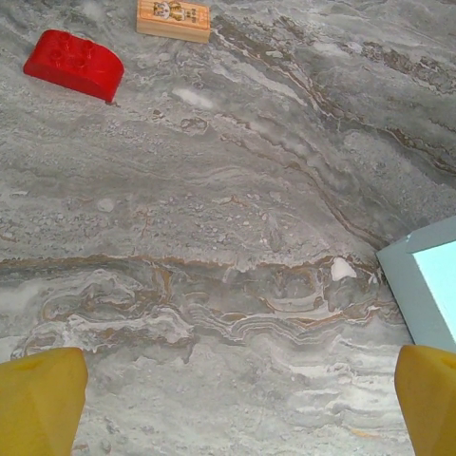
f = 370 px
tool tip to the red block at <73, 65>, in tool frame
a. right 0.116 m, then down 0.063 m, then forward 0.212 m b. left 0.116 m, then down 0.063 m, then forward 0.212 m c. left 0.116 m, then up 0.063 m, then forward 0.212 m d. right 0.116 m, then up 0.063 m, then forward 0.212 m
c

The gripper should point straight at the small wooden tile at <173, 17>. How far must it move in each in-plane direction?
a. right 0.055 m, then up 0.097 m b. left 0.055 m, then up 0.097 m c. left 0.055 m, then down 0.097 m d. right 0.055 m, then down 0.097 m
b

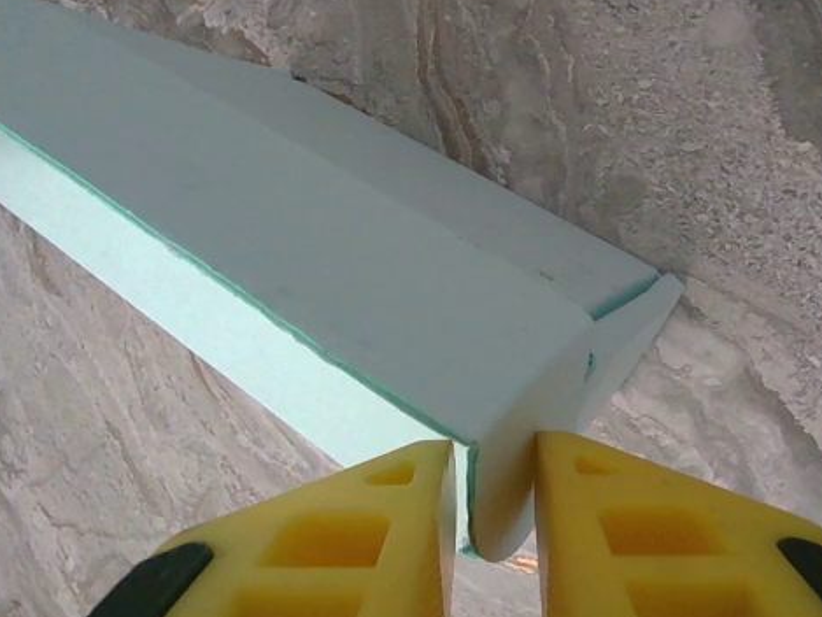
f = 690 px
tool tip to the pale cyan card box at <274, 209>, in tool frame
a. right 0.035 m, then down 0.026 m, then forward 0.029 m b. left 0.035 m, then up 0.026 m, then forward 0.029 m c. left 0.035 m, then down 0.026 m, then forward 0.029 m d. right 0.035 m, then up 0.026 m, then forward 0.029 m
b

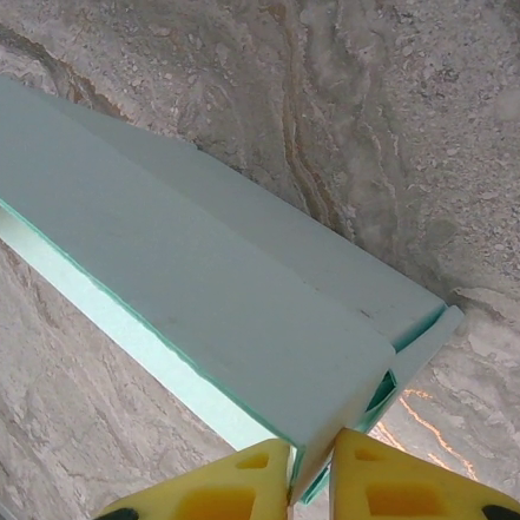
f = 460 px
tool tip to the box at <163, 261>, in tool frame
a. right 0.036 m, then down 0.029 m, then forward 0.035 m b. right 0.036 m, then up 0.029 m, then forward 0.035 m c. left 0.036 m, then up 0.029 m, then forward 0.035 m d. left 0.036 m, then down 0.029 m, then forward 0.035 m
c

